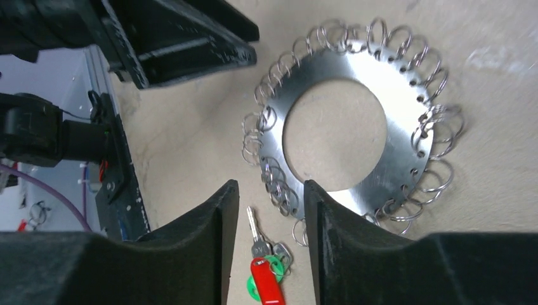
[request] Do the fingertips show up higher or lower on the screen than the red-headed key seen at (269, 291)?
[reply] higher
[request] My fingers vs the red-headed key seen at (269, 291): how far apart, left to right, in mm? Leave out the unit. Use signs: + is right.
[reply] -2
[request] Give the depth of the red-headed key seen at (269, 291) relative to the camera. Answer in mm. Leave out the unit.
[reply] 224
